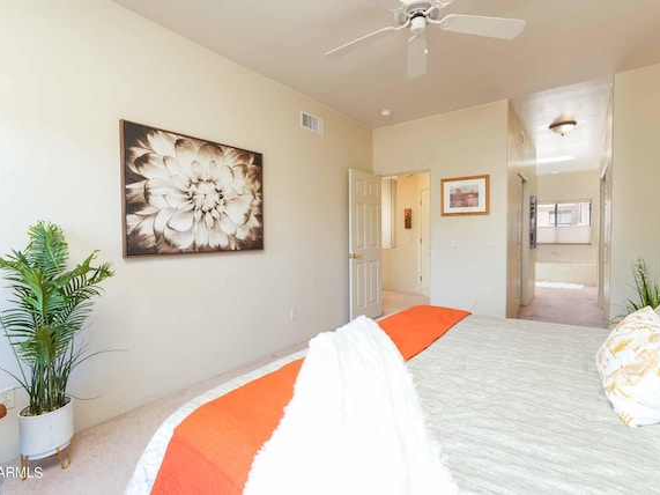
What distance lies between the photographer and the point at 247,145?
9.71 ft

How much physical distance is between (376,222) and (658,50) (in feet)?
10.0

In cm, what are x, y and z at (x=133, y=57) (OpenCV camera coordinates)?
(-131, -126, 219)

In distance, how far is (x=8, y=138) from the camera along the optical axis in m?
1.71

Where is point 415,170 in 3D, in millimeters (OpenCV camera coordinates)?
(1127, -1013, 4346)

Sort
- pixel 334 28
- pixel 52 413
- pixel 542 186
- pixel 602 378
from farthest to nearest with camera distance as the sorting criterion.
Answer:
pixel 542 186 > pixel 334 28 > pixel 52 413 > pixel 602 378

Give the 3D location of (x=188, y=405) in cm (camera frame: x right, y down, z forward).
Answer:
(-48, 54, 112)

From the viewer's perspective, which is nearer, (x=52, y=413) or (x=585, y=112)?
(x=52, y=413)

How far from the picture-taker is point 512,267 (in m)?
4.20

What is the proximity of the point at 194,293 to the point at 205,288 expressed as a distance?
0.31ft

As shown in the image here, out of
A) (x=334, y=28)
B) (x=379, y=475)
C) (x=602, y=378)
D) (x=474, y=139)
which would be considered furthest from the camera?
(x=474, y=139)

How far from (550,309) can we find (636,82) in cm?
319

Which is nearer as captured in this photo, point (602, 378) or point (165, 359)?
point (602, 378)

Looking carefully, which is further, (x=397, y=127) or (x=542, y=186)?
(x=542, y=186)

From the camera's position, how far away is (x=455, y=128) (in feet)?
13.0

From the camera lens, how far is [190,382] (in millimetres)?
2557

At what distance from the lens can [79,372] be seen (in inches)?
77.8

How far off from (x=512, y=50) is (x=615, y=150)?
1.49 m

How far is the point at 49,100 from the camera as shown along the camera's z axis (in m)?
1.85

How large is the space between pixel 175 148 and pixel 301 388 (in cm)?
204

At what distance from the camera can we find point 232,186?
2801mm

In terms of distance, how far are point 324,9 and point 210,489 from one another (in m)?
2.55

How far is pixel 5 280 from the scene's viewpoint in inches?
66.8
